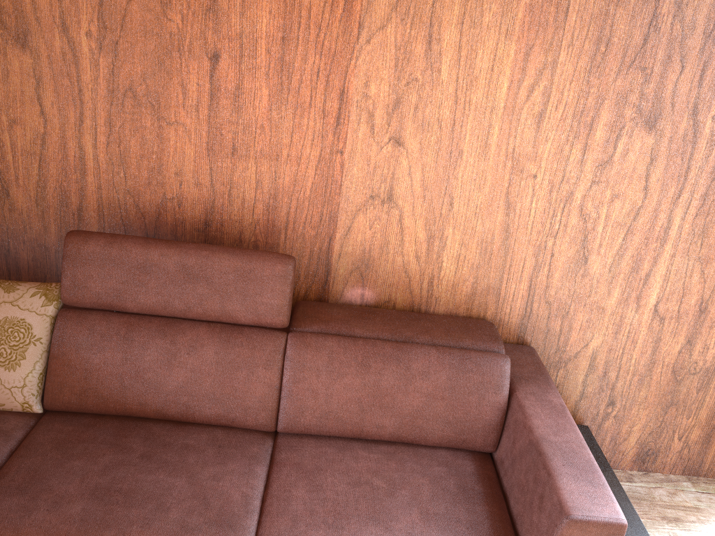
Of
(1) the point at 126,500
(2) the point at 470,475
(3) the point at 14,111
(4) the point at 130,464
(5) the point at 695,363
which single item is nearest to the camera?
(1) the point at 126,500

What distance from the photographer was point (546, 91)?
5.74ft

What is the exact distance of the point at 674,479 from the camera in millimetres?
2244

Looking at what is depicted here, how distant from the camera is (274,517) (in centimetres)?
143

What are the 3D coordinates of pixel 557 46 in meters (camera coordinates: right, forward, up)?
(0.52, 1.70, 0.62)

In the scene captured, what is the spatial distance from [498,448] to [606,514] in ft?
1.41

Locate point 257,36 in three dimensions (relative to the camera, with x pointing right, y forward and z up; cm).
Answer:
(-30, 168, 64)

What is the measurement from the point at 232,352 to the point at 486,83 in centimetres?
103

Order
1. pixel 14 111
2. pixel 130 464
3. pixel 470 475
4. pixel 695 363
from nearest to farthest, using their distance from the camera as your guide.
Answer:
pixel 130 464, pixel 470 475, pixel 14 111, pixel 695 363

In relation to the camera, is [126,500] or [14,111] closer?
[126,500]

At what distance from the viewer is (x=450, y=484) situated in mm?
1598

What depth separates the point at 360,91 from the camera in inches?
68.5

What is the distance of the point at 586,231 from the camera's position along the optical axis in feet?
6.26

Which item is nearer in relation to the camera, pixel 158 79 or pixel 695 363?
pixel 158 79

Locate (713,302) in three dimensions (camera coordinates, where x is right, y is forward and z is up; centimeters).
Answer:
(112, 201, -10)

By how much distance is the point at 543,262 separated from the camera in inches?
76.5

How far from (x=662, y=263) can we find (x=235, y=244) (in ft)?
4.40

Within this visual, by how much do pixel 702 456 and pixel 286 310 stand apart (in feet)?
5.33

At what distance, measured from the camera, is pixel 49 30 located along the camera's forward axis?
65.7 inches

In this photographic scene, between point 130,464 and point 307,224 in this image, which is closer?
point 130,464

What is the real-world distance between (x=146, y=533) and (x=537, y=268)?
4.33 ft

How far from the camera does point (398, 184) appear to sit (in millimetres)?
1844

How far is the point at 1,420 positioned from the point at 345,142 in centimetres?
119
